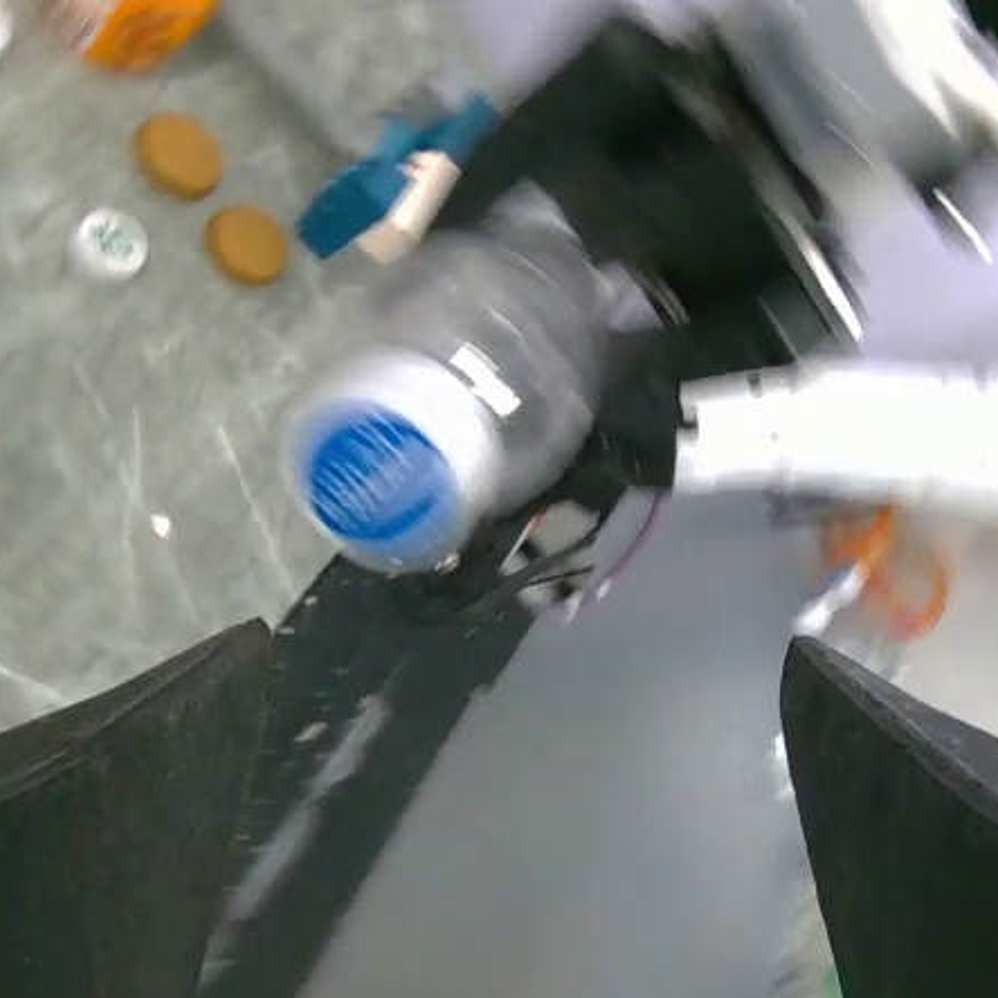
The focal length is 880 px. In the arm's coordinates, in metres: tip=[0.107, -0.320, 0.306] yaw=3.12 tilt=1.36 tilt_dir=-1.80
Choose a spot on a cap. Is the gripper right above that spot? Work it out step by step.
Cap: at (106, 246)
Where the gripper would land: (23, 786)
Gap right in the image ≈ -0.027 m, ignoring height (the point only appears right of the landing spot because of the viewpoint)
Gap up in the image ≈ 0.229 m
Image right, in the arm's axes = (cos(yaw), sin(yaw)) = (cos(3.12), sin(3.12)) = (-1.000, 0.022)
Image up, in the arm's axes = (-sin(yaw), cos(yaw)) = (-0.022, -1.000)
Move = gap right × image right + gap up × image up = -0.027 × (-1.000, 0.022) + 0.229 × (-0.022, -1.000) = (0.022, -0.230) m
Target = tip + move = (0.107, -0.320) + (0.022, -0.230) = (0.129, -0.550) m
Length of the move = √(0.022² + (-0.230)²) = 0.231 m
Lined up (within 0.02 m)? 0.231 ≥ 0.02, so no
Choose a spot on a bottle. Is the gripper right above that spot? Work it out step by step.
Bottle: at (122, 34)
Where the gripper would land: (23, 786)
Gap right in the image ≈ -0.050 m, ignoring height (the point only appears right of the landing spot because of the viewpoint)
Gap up in the image ≈ 0.318 m
Image right, in the arm's axes = (cos(yaw), sin(yaw)) = (cos(3.12), sin(3.12)) = (-1.000, 0.022)
Image up, in the arm's axes = (-sin(yaw), cos(yaw)) = (-0.022, -1.000)
Move = gap right × image right + gap up × image up = -0.050 × (-1.000, 0.022) + 0.318 × (-0.022, -1.000) = (0.043, -0.319) m
Target = tip + move = (0.107, -0.320) + (0.043, -0.319) = (0.150, -0.639) m
Length of the move = √(0.043² + (-0.319)²) = 0.322 m
Lined up (within 0.02 m)? 0.322 ≥ 0.02, so no
